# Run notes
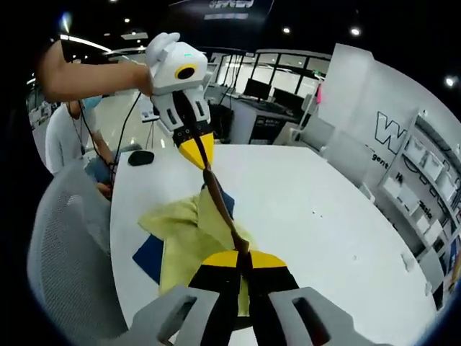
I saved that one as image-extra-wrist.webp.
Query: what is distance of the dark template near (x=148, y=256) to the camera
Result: 23.4 cm
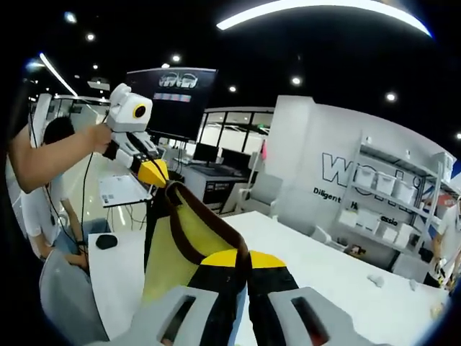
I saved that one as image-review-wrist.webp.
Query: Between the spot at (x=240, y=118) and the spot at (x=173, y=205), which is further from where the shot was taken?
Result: the spot at (x=240, y=118)
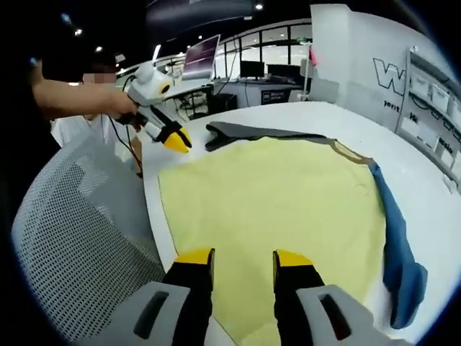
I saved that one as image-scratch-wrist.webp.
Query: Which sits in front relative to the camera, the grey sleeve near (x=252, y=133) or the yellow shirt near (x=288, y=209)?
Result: the yellow shirt
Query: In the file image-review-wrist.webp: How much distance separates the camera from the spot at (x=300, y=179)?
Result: 265.2 cm
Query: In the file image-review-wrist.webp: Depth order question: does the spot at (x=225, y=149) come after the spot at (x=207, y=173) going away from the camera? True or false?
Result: true
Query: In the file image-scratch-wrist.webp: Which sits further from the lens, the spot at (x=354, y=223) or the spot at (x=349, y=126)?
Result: the spot at (x=349, y=126)
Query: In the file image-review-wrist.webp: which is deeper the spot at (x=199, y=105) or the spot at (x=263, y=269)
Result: the spot at (x=199, y=105)
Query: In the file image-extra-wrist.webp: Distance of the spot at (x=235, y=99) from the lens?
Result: 237.0 cm
